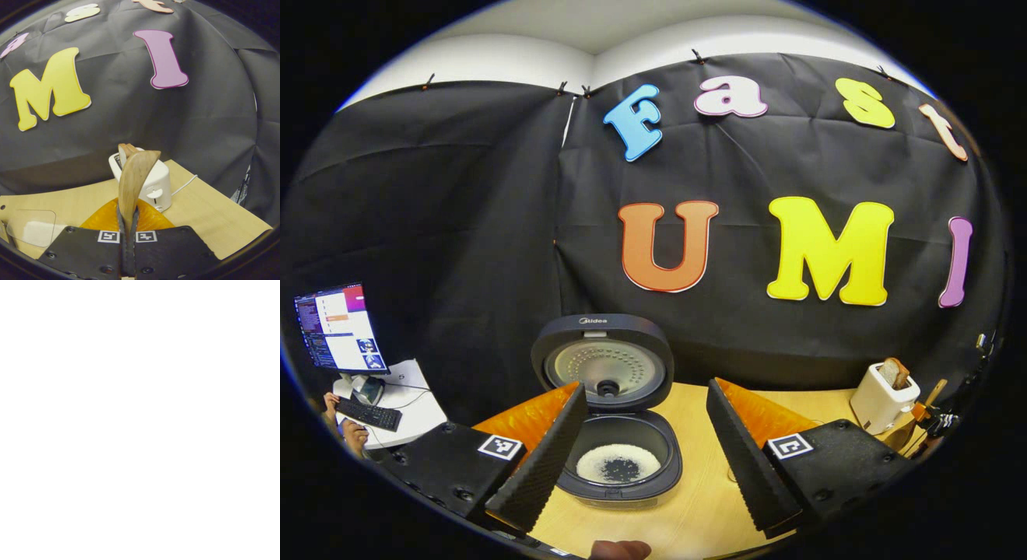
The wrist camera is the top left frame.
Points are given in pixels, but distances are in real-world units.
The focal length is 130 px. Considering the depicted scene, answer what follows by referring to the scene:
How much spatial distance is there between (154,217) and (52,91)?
48.6 centimetres

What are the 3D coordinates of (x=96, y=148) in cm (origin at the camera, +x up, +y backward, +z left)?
(-3.5, -44.2, 15.7)

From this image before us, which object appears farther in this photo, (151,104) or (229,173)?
(229,173)

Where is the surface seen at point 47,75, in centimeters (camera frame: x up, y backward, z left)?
(28.1, -31.7, 32.3)

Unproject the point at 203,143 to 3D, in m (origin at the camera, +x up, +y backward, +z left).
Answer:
(-0.012, -0.512, -0.277)

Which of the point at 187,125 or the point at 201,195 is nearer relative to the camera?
the point at 201,195

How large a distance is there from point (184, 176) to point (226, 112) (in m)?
0.350

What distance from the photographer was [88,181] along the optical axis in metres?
0.493

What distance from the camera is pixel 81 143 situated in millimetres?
420

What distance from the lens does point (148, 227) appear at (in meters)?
0.073

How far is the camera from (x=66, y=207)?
0.350 meters

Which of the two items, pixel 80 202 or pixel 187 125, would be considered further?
pixel 187 125

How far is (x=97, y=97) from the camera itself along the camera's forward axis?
38.2cm

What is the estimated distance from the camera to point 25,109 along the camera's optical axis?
0.332 m

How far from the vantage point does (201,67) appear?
40.7 centimetres

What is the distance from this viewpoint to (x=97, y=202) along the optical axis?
0.385 m

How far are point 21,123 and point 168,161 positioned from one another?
67.0cm

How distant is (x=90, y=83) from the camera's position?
36.4 centimetres

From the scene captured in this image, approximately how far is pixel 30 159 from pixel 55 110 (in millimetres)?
263

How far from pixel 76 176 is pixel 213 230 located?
1.756 feet

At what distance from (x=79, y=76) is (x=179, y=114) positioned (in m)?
0.392

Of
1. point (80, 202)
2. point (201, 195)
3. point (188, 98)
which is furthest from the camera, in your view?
point (188, 98)

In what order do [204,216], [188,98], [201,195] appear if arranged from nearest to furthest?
[204,216] < [201,195] < [188,98]
